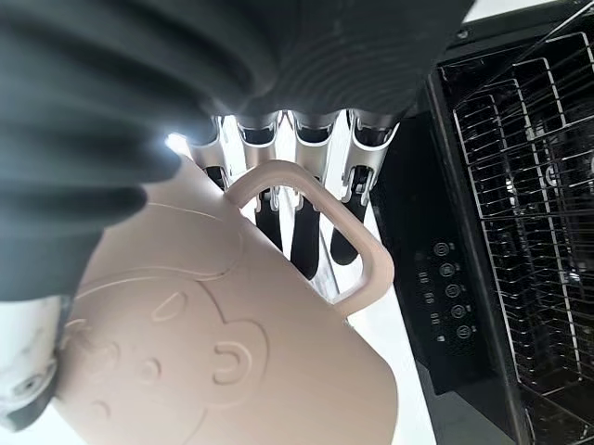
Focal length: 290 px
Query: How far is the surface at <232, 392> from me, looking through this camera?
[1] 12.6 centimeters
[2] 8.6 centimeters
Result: 2
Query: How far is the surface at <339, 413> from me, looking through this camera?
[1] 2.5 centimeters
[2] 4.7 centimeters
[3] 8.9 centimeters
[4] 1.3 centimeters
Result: 3
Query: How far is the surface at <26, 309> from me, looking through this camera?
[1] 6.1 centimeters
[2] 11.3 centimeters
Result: 1
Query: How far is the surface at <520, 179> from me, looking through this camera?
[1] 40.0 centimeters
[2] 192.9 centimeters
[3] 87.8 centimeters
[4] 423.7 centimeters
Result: 1
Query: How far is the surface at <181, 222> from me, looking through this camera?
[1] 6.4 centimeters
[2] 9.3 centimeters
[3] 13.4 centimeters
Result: 2
